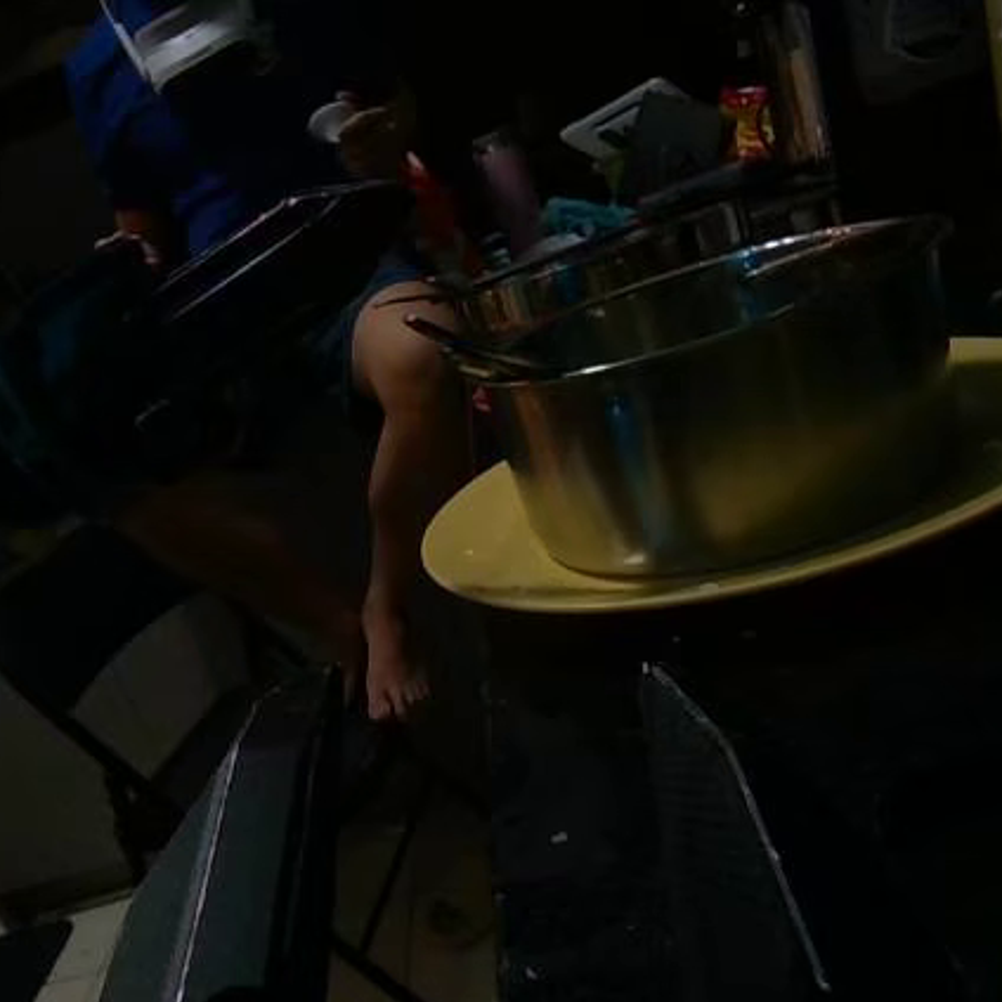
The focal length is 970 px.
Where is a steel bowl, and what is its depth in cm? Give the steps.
Position in the image: (743, 407)
Opposite edges: (516, 476), (946, 347)
Apparent size = sqrt((946 - 516)**2 + (476 - 347)**2) = 449 px
True size ~ 12.1 cm
Distance from the camera = focal length * true size / apparent size = 970 * 12.1 / 449 = 26.1 cm
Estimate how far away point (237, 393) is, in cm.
27.4
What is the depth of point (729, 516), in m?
0.26
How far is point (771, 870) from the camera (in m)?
0.07
